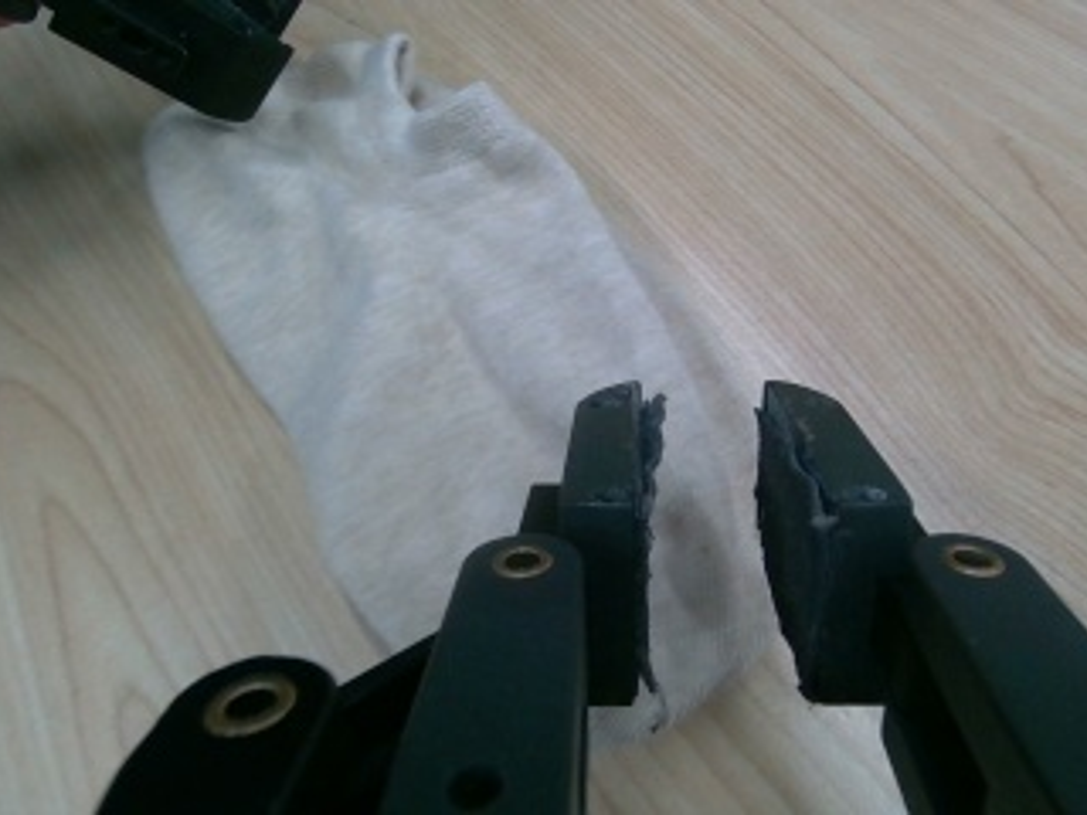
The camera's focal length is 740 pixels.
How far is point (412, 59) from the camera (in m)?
0.209
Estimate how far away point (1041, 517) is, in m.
0.139
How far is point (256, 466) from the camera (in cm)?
16.0
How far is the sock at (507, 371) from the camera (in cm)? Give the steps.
True size ≈ 8.9 cm
Edge pixels: (303, 474), (667, 292)
Apparent size = √((667 - 303)² + (474 - 292)²) = 407 px
Depth = focal length · true size / apparent size = 740 · 8.9 / 407 = 16.2 cm
